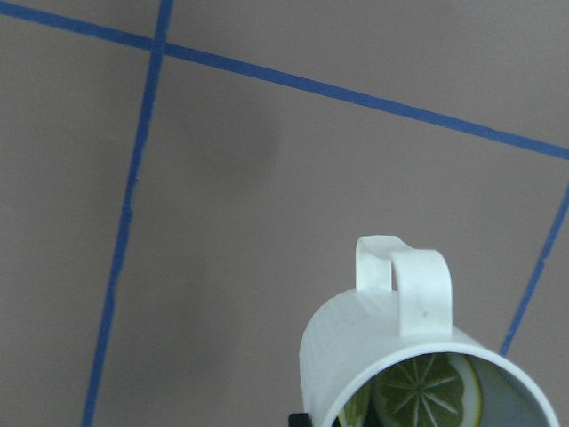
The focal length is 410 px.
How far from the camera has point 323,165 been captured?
36.8 centimetres

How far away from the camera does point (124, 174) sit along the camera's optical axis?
0.354m

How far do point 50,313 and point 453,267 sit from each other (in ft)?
1.250

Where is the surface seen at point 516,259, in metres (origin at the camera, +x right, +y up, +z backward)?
(0.228, -0.043, -0.407)

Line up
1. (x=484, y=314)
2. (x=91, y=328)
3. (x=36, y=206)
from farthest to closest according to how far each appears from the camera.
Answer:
(x=484, y=314), (x=91, y=328), (x=36, y=206)

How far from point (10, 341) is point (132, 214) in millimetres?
167

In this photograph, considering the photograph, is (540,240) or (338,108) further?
(540,240)

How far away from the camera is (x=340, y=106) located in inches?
14.10

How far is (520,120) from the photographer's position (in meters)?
0.376

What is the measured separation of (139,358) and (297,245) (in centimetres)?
18.6

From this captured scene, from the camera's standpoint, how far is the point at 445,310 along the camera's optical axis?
5.58 inches

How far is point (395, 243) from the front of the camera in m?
0.180

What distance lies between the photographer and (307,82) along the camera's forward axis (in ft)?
1.151

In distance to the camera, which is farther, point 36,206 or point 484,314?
point 484,314

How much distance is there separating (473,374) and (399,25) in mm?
288

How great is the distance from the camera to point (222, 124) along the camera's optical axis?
35.3 centimetres

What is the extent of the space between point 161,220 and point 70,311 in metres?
0.121

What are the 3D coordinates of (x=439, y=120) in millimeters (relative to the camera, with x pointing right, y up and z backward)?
(138, 85, -369)

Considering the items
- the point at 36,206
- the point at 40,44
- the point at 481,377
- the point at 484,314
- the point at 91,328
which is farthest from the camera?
the point at 484,314

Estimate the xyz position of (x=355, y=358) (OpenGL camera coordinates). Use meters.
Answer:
(0.023, -0.048, -0.138)

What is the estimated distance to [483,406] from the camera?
0.167m

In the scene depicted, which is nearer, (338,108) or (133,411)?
(338,108)
